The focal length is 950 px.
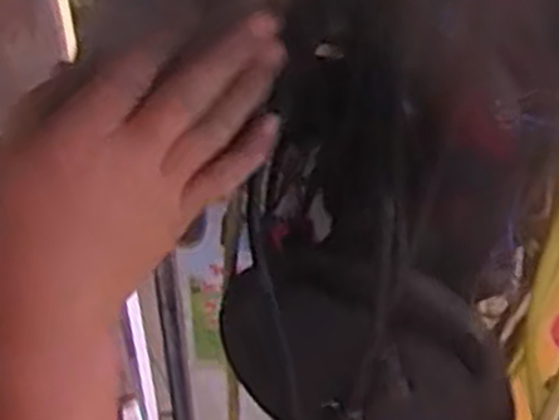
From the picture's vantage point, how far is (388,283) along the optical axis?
457mm

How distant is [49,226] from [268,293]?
14.4 cm

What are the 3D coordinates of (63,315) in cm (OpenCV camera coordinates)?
(-8.9, 4.3, 39.4)

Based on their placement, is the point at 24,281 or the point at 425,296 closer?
the point at 24,281

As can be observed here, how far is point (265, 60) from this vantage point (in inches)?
15.66

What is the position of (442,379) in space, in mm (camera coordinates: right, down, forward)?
(83, 86, 499)

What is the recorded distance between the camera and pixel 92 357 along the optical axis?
39.4cm

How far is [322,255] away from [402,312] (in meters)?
0.047

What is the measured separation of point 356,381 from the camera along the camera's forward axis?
50.0 centimetres

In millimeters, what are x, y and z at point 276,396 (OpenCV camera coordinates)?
(-2, 103, 538)

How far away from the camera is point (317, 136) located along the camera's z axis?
0.486 meters

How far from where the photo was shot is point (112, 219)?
0.398 m

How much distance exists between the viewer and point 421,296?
455mm

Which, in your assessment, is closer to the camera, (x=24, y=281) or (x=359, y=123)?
(x=24, y=281)

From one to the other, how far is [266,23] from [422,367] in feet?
0.669

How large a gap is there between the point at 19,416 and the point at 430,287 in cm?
19.3

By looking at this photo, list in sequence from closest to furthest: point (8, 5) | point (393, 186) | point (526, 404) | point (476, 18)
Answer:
point (476, 18) → point (393, 186) → point (526, 404) → point (8, 5)

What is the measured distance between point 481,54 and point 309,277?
0.154 metres

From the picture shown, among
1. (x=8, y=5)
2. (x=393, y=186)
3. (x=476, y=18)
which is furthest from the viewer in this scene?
(x=8, y=5)

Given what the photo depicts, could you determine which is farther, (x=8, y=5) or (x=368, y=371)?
(x=8, y=5)

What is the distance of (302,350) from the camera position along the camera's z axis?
510 millimetres

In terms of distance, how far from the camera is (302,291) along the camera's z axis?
0.486m

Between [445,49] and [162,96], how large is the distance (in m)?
0.117
